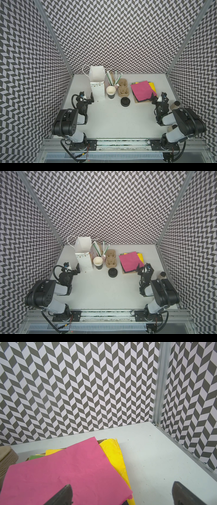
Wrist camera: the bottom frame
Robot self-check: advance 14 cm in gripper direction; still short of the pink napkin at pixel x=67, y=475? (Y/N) N
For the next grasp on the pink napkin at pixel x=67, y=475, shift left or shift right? left
